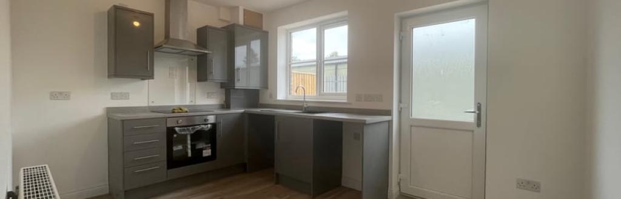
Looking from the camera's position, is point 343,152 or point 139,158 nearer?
point 139,158

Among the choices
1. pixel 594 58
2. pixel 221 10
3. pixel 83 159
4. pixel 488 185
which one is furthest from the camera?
pixel 221 10

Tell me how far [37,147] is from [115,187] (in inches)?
30.7

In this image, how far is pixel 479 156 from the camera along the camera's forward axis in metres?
2.63

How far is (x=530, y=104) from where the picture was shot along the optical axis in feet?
7.61

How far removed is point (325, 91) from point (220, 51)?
1.51 meters

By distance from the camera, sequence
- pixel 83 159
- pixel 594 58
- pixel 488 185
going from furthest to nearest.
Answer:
pixel 83 159 → pixel 488 185 → pixel 594 58

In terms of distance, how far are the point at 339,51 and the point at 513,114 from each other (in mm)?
1992

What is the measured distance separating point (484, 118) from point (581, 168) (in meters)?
0.72

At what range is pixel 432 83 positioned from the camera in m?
2.92

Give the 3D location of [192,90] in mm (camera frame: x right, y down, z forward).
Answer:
(-1589, -123, 3877)

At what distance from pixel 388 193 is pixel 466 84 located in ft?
4.44

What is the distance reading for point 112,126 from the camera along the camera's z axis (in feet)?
9.90

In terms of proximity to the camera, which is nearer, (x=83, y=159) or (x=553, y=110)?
(x=553, y=110)

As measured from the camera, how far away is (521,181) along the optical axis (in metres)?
2.38

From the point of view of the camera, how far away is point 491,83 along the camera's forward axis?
8.18 feet

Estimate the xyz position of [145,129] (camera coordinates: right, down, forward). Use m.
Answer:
(-1.68, 0.31, 2.94)

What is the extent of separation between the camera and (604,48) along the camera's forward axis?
1.78m

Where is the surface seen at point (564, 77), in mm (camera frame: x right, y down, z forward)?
(1912, -169, 2168)

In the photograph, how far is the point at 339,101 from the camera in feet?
11.6

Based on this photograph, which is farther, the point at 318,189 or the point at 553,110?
the point at 318,189

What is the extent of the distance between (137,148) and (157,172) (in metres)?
0.33

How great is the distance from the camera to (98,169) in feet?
10.2
